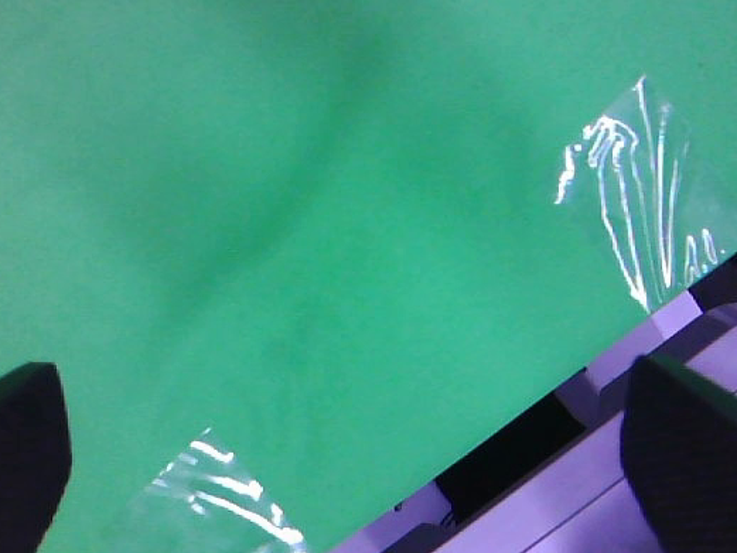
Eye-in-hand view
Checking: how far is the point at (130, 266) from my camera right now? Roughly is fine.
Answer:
11 inches
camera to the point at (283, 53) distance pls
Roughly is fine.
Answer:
10 inches
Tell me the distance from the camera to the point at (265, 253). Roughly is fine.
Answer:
11 inches
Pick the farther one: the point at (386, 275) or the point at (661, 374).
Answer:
The point at (386, 275)
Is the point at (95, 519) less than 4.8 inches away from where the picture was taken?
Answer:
No
